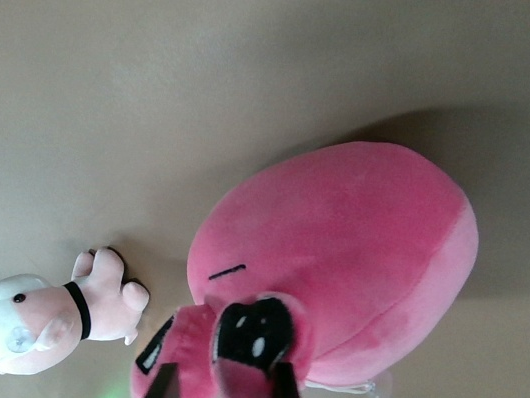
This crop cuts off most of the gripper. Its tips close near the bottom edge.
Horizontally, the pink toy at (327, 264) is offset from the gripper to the right.
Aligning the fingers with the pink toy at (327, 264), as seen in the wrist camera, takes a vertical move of 4.8 centimeters up.
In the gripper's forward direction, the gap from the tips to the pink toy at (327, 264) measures 1.4 centimeters.
